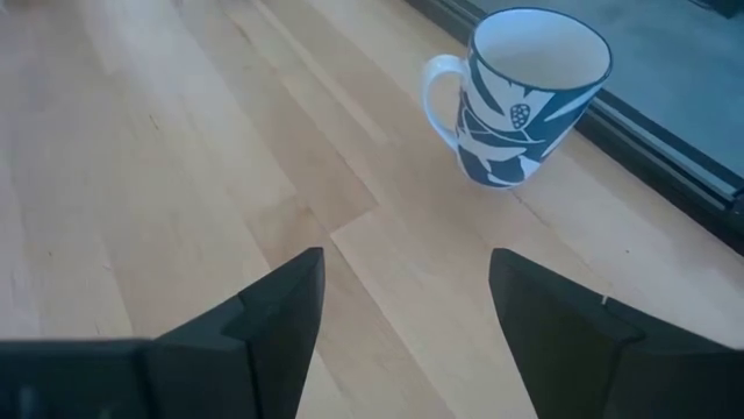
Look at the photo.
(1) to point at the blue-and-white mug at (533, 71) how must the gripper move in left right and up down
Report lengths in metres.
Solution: 0.107m right / 0.054m up
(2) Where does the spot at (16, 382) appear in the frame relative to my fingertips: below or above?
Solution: below
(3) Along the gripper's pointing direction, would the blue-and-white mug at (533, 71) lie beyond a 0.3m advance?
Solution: no
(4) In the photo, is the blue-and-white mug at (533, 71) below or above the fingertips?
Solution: above
